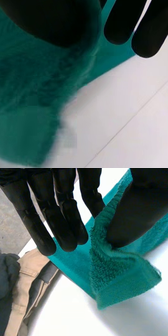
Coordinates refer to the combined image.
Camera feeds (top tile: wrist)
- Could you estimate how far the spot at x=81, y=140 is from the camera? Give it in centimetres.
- About 28.3 centimetres.
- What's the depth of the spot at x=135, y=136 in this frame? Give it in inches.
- About 13.1 inches.
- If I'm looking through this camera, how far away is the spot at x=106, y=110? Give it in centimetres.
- About 31.1 centimetres.
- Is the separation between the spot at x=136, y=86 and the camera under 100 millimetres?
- No.
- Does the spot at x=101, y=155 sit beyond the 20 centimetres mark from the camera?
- Yes.
